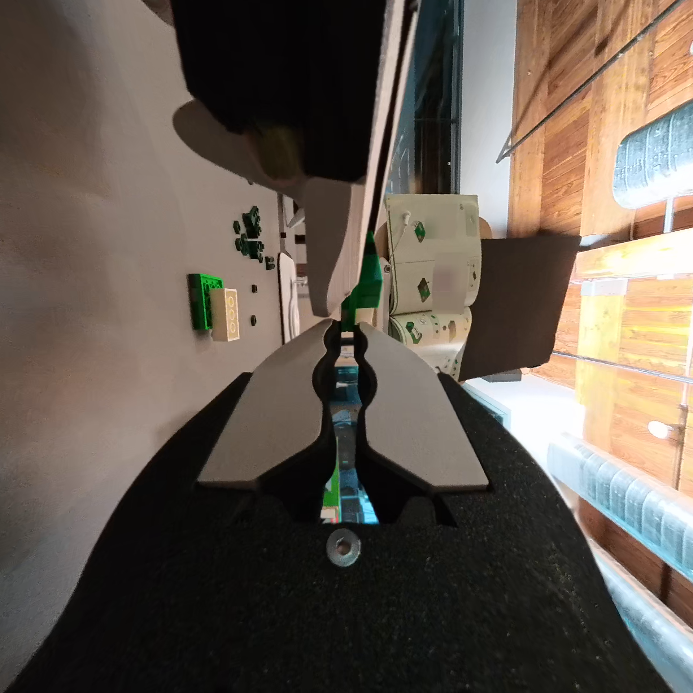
the spot at pixel (280, 360) depth:
10 cm
the spot at pixel (545, 154) depth from viewpoint:
360 cm
camera range to the spot at pixel (650, 219):
245 cm
depth diff the spot at pixel (358, 293) - the spot at pixel (366, 8):
7 cm
